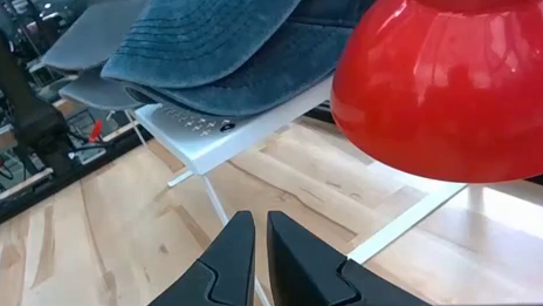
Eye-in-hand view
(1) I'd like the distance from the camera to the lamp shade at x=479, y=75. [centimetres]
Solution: 16 cm
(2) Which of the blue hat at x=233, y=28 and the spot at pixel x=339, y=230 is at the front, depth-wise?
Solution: the blue hat at x=233, y=28
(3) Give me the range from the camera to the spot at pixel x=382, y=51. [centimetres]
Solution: 18 cm
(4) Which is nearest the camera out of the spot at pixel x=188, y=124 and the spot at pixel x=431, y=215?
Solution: the spot at pixel x=188, y=124
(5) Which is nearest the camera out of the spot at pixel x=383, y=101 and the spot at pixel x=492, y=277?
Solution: the spot at pixel x=383, y=101
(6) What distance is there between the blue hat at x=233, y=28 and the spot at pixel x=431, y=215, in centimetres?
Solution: 24 cm
